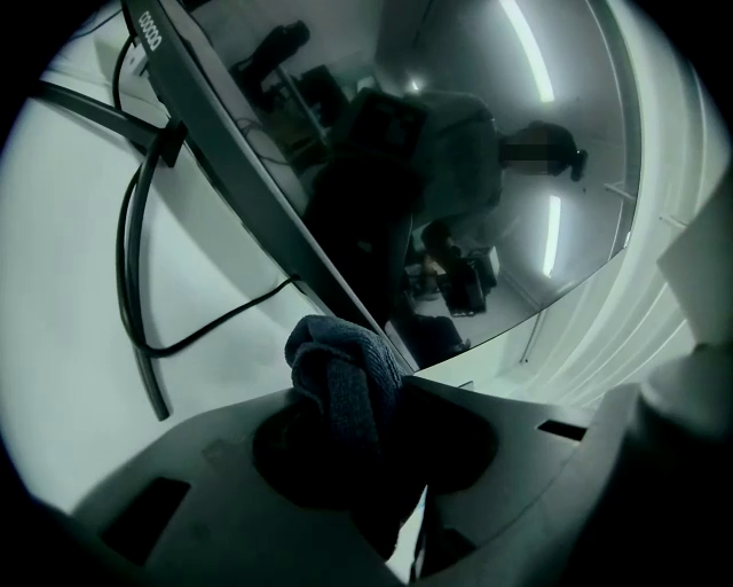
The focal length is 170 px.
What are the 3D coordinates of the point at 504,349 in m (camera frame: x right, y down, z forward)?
(1.018, 0.425, 1.071)

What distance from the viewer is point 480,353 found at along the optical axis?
1010mm

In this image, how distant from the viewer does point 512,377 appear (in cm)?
130.5

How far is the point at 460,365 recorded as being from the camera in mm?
1038

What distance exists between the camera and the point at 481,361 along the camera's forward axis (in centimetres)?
109.1

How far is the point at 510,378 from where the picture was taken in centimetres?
131.2

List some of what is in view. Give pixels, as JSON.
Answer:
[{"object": "cloth", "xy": [343, 375]}]

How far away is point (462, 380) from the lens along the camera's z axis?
1205mm

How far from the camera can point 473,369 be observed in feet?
3.74

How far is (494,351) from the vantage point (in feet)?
3.42
